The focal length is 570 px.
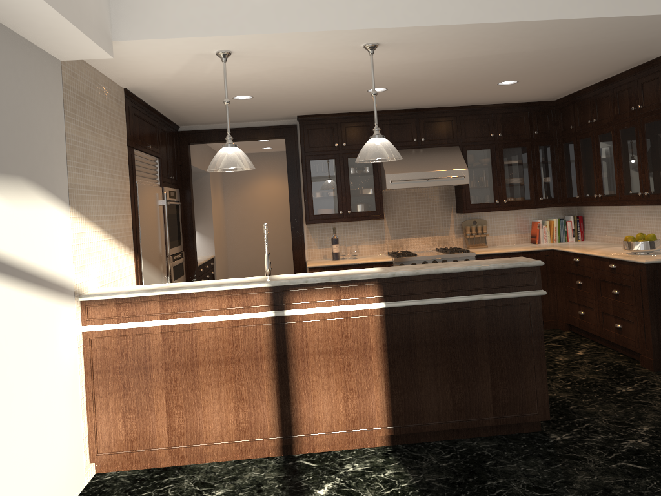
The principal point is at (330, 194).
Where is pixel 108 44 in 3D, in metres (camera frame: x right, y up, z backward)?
(-1.29, 0.86, -3.30)

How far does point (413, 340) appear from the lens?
3536mm

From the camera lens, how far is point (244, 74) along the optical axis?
174 inches

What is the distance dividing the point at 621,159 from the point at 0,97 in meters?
5.17

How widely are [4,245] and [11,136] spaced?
524 mm

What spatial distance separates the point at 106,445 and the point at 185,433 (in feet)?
1.55

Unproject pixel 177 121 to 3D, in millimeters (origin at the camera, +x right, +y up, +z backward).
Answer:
(-1714, 812, -6397)

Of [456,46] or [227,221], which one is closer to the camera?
[456,46]

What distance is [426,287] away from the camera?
11.6 feet

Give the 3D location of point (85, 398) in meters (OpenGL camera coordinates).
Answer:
(-1.46, -1.22, -3.39)

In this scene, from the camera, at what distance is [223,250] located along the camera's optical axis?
972cm

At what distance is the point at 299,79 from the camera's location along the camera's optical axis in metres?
4.71

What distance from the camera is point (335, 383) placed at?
3500 mm

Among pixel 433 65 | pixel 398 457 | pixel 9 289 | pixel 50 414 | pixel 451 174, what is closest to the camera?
pixel 9 289

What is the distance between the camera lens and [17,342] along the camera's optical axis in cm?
263

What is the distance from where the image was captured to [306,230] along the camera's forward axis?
22.3 ft

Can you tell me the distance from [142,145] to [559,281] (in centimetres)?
457

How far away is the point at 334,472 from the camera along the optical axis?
327 centimetres

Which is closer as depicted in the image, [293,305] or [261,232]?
[293,305]

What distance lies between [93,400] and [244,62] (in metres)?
2.41

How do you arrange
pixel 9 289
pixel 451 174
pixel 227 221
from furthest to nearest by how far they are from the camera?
pixel 227 221
pixel 451 174
pixel 9 289

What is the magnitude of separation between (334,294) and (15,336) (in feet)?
5.65

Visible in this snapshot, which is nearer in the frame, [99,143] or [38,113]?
[38,113]
